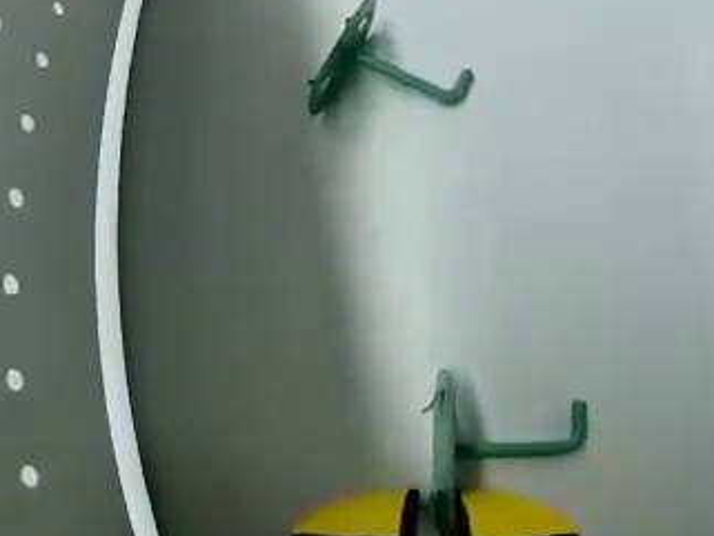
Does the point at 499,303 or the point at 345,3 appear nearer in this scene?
the point at 499,303

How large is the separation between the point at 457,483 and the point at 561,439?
0.105ft

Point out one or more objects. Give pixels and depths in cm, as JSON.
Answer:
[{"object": "white table", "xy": [712, 214], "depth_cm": 11.6}, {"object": "green hook", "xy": [445, 445], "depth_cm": 11.7}]

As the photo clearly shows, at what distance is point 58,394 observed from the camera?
0.381ft

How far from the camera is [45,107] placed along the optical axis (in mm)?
127

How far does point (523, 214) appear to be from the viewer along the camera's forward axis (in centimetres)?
13.0

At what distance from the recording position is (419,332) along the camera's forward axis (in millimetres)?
130

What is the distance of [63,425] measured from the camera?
114mm

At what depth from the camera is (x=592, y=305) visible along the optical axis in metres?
0.12

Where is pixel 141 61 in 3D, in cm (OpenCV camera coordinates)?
(-9.7, -8.8, 17.6)

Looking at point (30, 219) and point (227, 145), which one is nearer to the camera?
point (30, 219)

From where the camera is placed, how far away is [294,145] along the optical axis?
150mm

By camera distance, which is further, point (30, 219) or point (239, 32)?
point (239, 32)

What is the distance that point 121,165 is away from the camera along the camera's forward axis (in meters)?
0.17

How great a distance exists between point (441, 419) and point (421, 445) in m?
0.01

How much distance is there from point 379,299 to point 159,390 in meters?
0.08

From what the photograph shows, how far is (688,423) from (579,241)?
0.07m

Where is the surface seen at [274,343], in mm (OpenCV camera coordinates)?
(-25, 22, 139)
